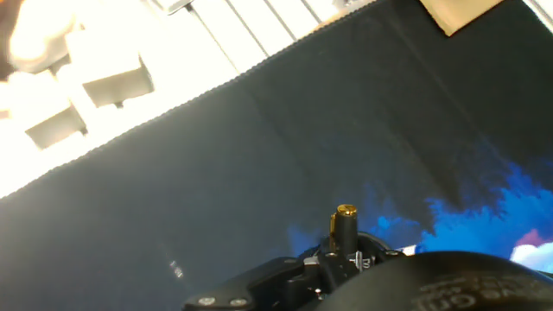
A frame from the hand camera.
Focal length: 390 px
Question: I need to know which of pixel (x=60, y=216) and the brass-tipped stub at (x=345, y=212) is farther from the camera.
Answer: Pixel (x=60, y=216).

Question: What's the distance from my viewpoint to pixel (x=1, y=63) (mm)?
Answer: ~420mm.

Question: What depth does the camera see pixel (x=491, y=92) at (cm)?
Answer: ~52.9cm.

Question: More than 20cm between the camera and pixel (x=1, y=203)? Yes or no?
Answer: Yes.

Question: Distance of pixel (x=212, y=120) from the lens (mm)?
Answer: ~454mm.

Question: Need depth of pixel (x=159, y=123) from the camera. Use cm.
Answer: ~44.2cm.

